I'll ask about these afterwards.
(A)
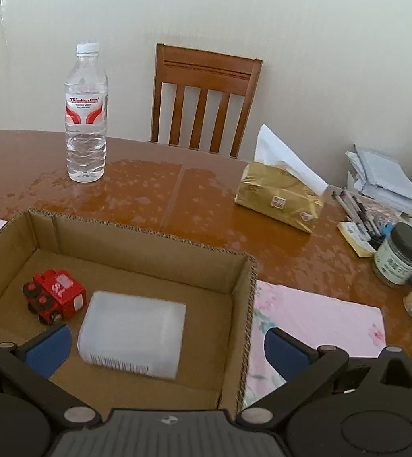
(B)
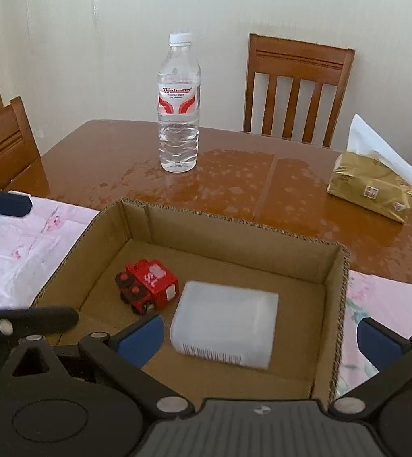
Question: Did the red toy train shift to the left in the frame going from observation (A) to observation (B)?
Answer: no

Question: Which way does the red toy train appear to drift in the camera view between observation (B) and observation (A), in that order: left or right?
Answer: left

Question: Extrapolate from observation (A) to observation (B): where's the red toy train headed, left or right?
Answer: right

